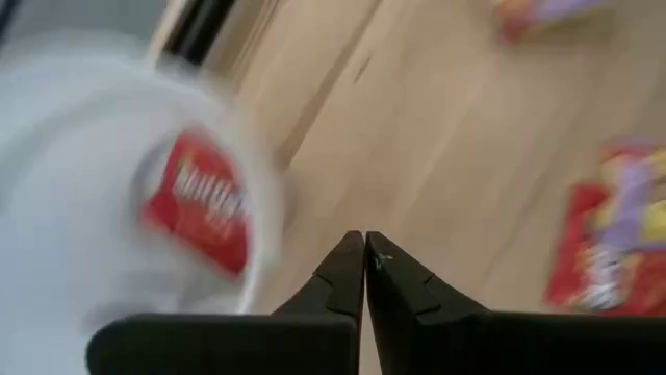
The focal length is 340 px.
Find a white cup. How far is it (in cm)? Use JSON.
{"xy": [94, 178], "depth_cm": 23.7}
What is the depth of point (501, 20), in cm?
21.2
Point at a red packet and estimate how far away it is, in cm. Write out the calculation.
Position in the image: (198, 198)
Endpoints: (185, 243), (234, 166)
Size in the image = √((234 − 185)² + (243 − 166)²) = 91 px
Physical size ≈ 6.7 cm
Distance from the camera = focal length × physical size / size in the image = 340 × 6.7 / 91 = 25.0 cm
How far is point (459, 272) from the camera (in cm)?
22.8
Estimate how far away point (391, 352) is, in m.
0.074
